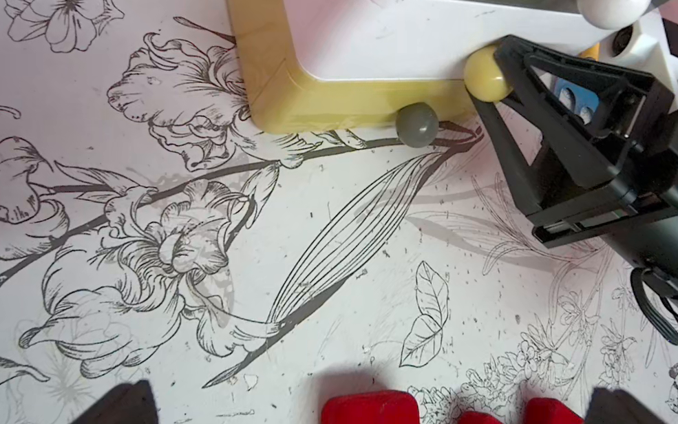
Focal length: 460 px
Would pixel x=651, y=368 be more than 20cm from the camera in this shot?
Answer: yes
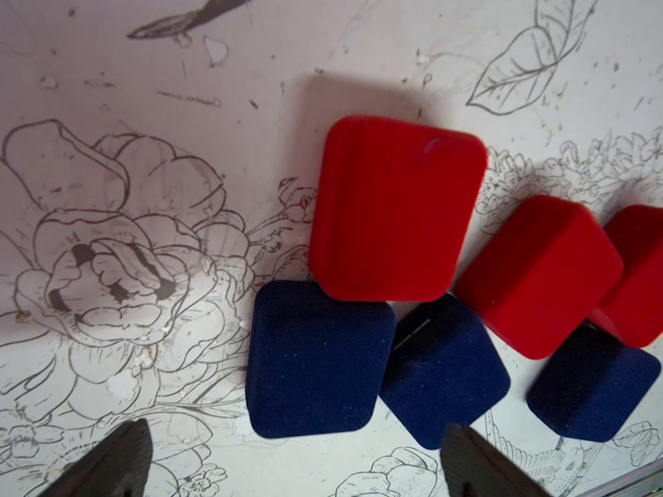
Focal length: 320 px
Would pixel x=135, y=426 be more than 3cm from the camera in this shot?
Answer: yes
